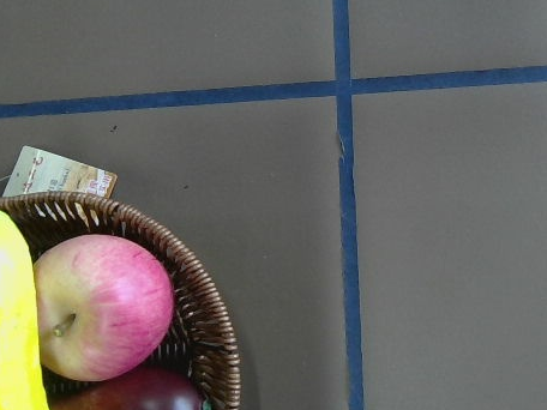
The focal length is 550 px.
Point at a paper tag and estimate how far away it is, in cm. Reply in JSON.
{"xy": [42, 172], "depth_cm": 37.8}
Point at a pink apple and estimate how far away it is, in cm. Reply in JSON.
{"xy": [103, 291], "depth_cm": 29.5}
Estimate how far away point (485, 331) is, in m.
0.36
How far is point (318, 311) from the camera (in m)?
0.37
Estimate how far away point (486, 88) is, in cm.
35.5
